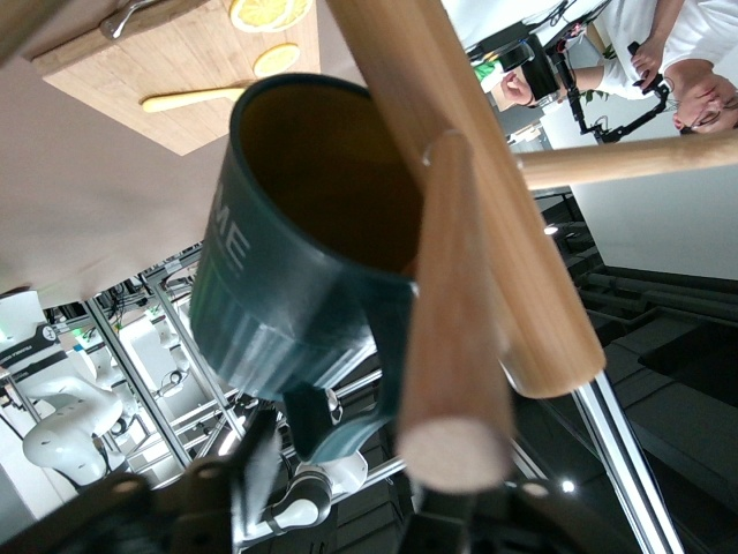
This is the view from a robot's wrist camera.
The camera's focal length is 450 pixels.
(1) What's the range from the camera to the cup at pixel column 294, row 230? Use cm. Tell me briefly.
Solution: 10.6 centimeters.
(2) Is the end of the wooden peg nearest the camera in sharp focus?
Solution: No, the end of the nearest peg looks blurry.
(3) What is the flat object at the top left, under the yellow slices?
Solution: A wooden cutting board
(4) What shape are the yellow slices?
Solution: The yellow slices are round.
(5) So how far away from us is the spot at pixel column 208, row 165 in this picture? Use cm. Tell me briefly.
Solution: Depth: 82.1 centimeters.
(6) How much is the distance from the cup at pixel column 294, row 230 to the spot at pixel column 168, row 130? Use cm. Answer in a sentence.
Solution: It's about 54.6 centimeters.
